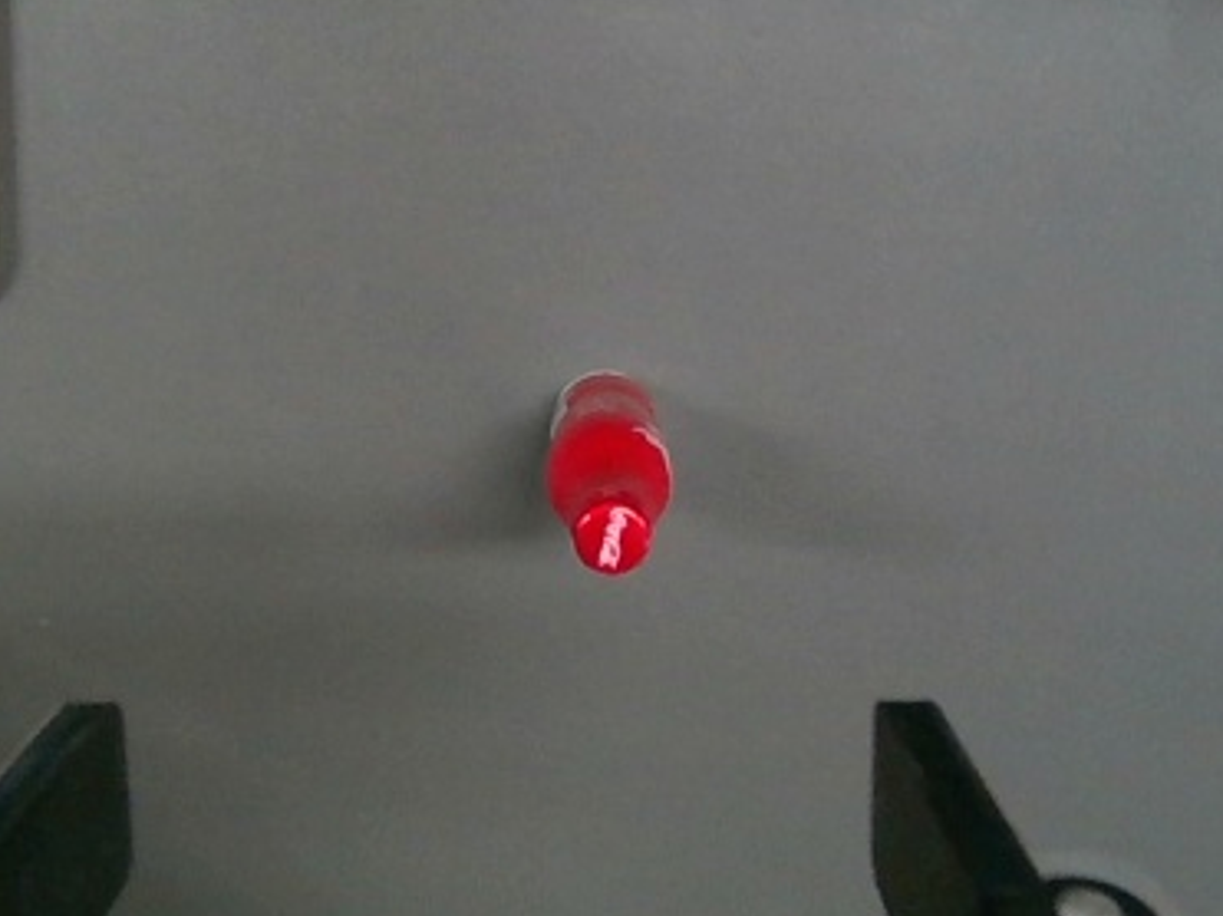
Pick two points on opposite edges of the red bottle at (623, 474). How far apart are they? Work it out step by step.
Actual size ≈ 5.2 cm
Edge pixels: (545, 474), (674, 474)
Size in the image = 674 - 545 = 129 px
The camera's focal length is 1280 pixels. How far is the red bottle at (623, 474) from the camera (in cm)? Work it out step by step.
Distance = focal length · actual size / size in the image = 1280 · 5.2 / 129 = 51.6 cm
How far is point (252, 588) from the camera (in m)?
0.645
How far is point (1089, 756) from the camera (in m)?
0.656
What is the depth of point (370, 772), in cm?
65.7
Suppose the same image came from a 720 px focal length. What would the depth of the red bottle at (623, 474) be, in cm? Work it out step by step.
Distance = focal length · actual size / size in the image = 720 · 5.2 / 129 = 29.0 cm
